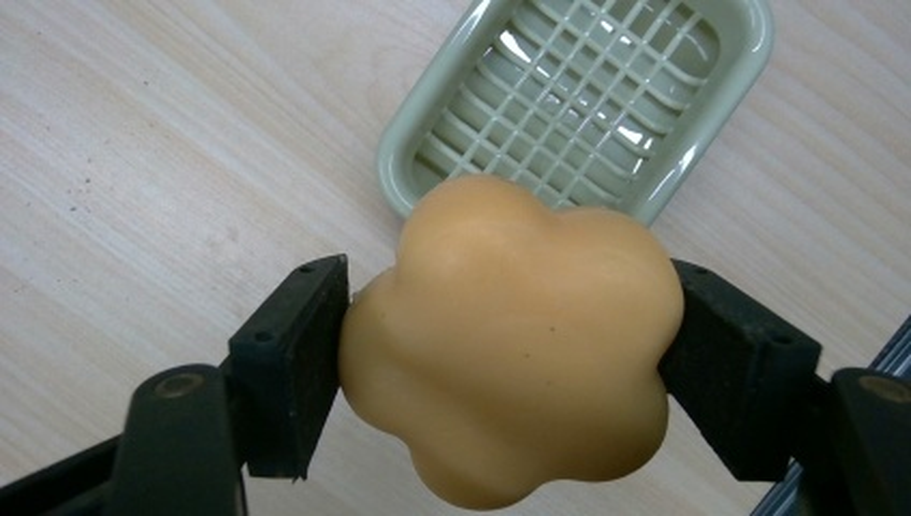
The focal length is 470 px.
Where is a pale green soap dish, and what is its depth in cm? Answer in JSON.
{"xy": [576, 93], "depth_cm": 16.9}
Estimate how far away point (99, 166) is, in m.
0.180
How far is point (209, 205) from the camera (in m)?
0.182
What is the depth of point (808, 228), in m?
0.183
